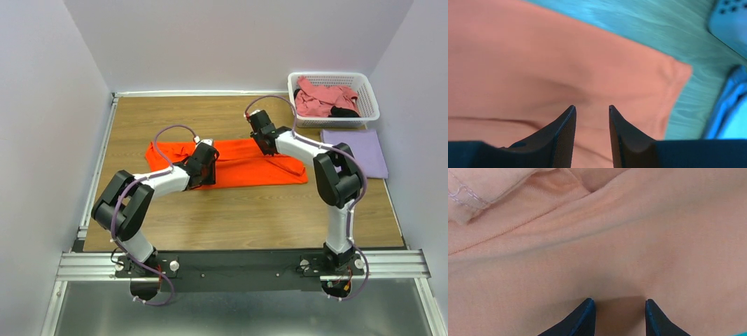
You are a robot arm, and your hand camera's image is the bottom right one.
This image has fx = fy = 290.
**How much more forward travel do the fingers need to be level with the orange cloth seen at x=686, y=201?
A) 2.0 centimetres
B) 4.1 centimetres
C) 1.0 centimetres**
B

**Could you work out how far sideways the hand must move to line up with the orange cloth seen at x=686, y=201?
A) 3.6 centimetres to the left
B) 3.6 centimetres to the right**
B

